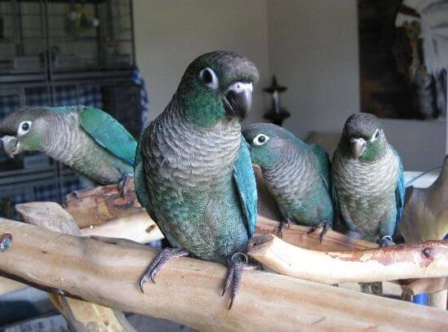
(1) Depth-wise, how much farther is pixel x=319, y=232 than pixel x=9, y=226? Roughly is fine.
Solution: Approximately 88 millimetres
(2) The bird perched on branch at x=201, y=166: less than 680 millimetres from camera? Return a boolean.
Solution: True
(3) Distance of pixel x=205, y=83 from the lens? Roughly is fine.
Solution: Approximately 443 millimetres
